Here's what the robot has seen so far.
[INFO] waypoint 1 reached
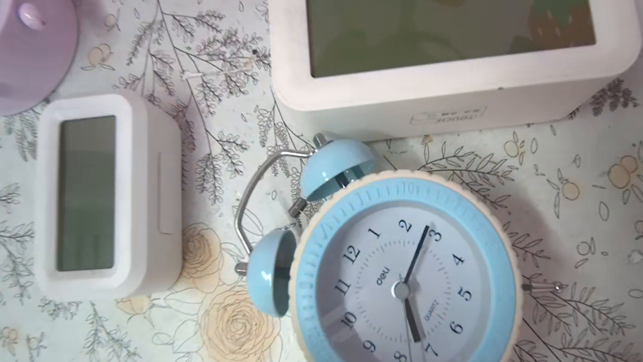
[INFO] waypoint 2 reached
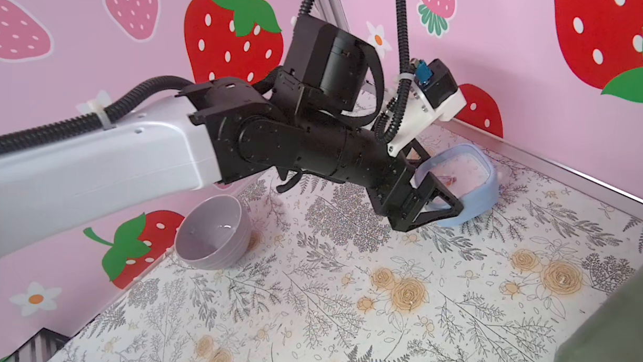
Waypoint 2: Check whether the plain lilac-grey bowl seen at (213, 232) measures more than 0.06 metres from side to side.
yes
